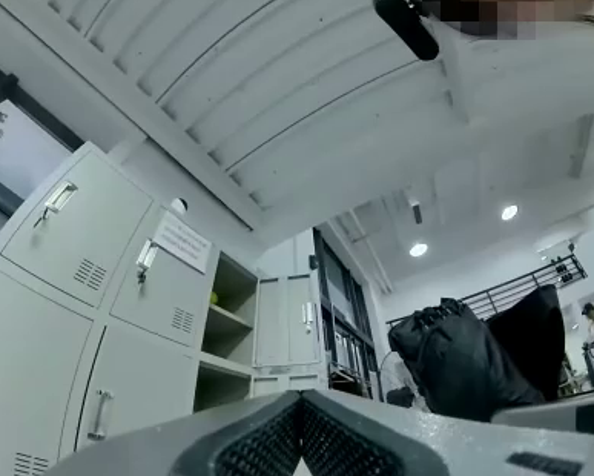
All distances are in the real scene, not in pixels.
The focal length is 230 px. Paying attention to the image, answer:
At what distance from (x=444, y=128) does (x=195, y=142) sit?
72.62 inches

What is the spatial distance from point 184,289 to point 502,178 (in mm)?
6005

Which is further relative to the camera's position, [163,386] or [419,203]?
[419,203]

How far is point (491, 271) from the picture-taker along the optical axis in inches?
200.61

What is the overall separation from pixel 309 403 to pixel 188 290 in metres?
0.73

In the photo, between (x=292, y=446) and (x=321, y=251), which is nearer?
(x=292, y=446)

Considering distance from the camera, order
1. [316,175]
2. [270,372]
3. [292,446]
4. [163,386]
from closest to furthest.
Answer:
[292,446]
[163,386]
[270,372]
[316,175]

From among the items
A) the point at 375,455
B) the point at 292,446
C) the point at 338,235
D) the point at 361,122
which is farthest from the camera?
the point at 338,235

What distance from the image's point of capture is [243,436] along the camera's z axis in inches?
2.25

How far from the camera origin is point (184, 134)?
1.61 meters

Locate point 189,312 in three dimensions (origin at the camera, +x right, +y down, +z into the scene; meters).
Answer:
(-0.346, 0.231, 0.673)

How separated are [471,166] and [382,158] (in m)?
3.67

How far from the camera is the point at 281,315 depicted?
37.02 inches

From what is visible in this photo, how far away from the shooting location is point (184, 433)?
0.184ft

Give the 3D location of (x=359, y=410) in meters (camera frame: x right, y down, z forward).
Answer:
(0.026, 0.068, 0.075)

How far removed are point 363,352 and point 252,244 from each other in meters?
3.64

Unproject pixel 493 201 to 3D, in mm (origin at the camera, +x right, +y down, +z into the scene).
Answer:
(4519, -996, 4505)

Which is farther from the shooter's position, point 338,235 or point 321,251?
point 338,235

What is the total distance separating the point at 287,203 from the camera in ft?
6.89

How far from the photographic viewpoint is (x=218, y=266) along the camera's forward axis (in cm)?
98.8

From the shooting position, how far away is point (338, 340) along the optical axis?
344.2cm

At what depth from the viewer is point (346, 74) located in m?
1.40

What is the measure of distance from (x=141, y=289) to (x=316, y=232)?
14.112ft
